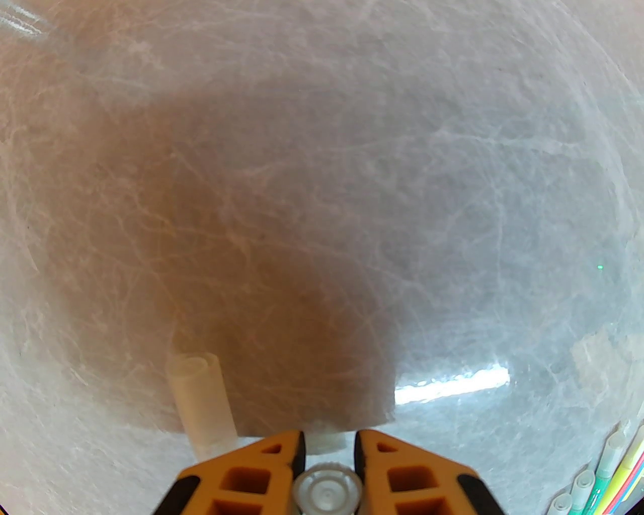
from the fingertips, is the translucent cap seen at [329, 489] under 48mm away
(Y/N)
Y
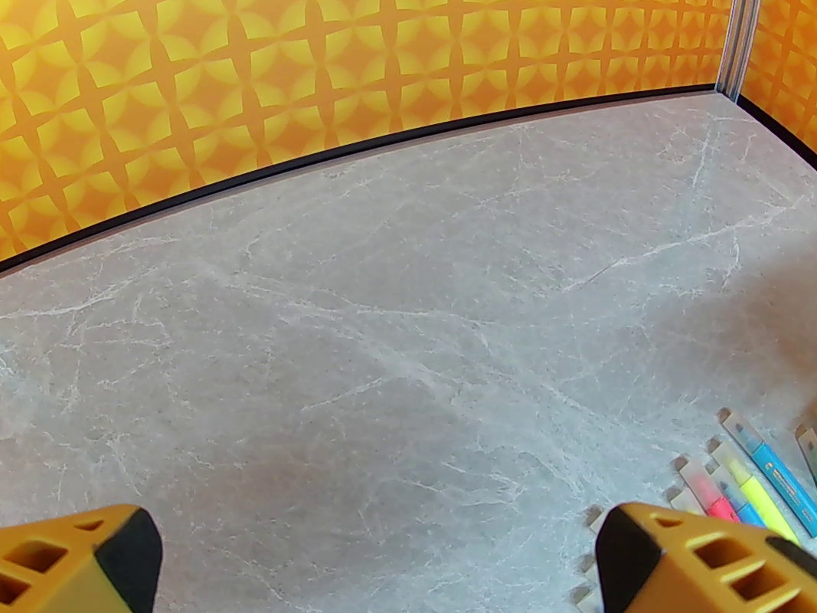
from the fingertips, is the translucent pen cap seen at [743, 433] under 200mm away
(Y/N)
N
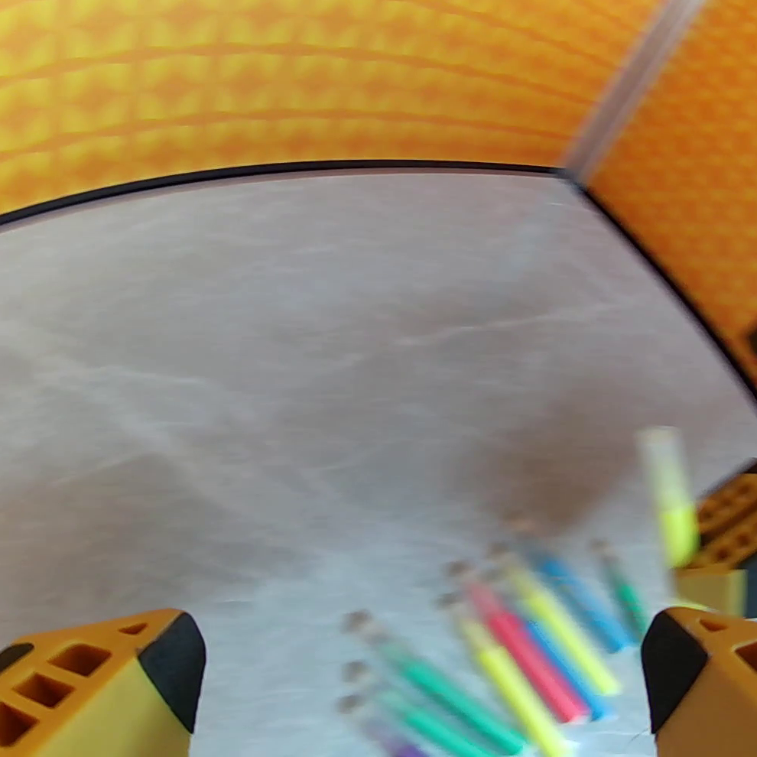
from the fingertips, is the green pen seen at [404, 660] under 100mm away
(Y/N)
N
